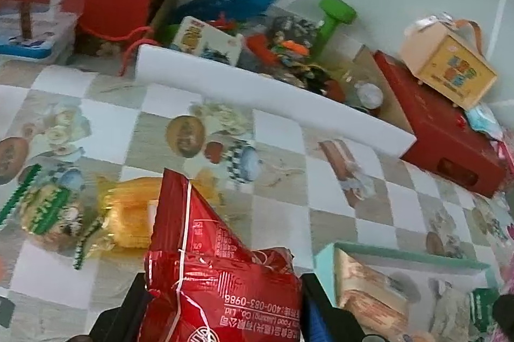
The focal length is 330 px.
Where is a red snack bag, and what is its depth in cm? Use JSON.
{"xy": [226, 303], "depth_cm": 8.8}
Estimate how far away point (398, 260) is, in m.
0.30
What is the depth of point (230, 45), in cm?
46.1
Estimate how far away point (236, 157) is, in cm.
32.6
